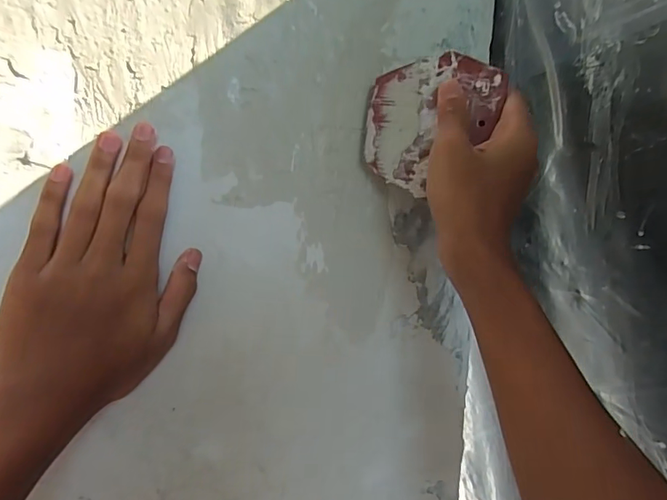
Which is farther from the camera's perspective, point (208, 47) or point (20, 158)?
point (208, 47)

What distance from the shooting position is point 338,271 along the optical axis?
0.367 m

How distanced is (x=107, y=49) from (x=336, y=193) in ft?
0.567

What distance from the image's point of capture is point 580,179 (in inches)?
13.09

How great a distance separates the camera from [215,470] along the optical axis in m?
0.344

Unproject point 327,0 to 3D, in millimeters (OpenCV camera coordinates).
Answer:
(-4, -178, 351)

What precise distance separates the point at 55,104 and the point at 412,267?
0.879 feet

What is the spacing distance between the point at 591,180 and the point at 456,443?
248 millimetres

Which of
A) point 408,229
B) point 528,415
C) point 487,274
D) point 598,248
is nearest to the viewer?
point 528,415

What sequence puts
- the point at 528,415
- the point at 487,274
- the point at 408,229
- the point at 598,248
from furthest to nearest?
the point at 408,229
the point at 598,248
the point at 487,274
the point at 528,415

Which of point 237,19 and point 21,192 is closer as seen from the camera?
point 21,192

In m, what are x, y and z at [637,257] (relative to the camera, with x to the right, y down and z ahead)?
(0.196, 0.005, 0.298)

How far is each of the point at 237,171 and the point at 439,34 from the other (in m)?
0.196

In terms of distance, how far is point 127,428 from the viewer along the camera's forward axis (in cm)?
32.4

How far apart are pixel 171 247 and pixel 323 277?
11.0 centimetres

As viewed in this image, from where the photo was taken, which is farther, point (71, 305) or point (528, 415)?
point (71, 305)

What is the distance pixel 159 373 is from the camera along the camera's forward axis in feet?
1.079

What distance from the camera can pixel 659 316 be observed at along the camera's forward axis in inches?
11.40

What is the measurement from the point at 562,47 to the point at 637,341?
20.9 cm

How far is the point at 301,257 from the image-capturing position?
1.176ft

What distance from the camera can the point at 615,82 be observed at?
11.65 inches

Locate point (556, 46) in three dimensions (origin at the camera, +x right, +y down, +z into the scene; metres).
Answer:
(0.159, -0.145, 0.339)

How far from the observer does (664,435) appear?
0.983 ft
